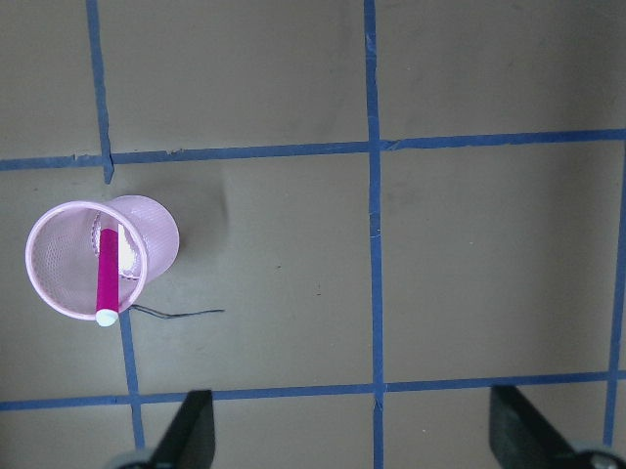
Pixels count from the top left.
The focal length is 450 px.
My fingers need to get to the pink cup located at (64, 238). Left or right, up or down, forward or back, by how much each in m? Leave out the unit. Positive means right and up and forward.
[-0.21, +0.03, +0.21]

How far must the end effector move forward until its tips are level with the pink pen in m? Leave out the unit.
0.17

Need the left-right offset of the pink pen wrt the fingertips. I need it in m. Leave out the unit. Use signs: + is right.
-0.16

